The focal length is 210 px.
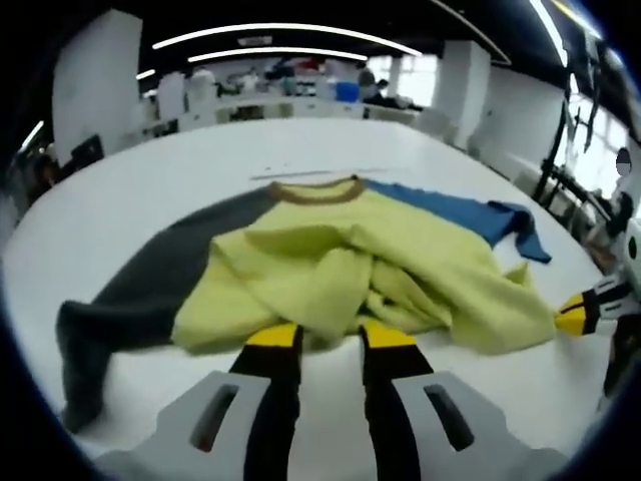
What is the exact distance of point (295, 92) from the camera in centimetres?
431.6

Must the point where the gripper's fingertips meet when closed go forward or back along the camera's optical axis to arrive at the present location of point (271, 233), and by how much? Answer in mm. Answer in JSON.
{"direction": "forward", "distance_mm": 23}

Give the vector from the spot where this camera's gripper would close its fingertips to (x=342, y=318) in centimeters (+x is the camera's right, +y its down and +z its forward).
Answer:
(1.1, 0.1, 0.3)

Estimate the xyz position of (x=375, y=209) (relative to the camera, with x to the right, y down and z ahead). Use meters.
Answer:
(0.054, -0.031, 0.244)

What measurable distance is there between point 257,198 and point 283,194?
0.032 meters

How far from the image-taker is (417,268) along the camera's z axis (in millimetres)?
134

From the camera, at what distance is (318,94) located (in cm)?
238.2

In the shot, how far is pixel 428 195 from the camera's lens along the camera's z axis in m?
0.295

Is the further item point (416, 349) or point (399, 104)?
point (399, 104)

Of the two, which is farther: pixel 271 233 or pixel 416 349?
pixel 271 233

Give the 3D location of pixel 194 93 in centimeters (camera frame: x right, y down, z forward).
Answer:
(-124.1, -132.4, 134.7)

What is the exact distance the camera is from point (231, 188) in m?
0.273

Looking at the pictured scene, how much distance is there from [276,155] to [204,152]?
0.192m

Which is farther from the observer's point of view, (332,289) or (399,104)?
(399,104)

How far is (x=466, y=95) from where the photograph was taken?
2628mm

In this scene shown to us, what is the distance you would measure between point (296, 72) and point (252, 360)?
6110 mm

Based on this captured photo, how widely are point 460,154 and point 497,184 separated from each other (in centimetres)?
24.3

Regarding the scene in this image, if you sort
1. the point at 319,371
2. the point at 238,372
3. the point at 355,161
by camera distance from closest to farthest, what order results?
1. the point at 238,372
2. the point at 319,371
3. the point at 355,161

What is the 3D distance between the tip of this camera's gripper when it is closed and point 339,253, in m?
0.046

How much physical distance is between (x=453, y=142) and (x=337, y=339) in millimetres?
3893

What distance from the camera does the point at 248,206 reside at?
0.231m

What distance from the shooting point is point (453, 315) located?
0.406ft

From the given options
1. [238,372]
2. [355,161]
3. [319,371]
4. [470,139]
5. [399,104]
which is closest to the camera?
[238,372]

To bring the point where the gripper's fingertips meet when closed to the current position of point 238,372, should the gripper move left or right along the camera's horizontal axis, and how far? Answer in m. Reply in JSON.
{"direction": "left", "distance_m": 0.032}

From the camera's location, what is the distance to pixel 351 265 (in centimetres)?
14.3

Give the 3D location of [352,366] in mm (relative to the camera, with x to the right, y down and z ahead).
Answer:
(14, 79, 112)

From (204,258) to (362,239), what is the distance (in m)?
0.135
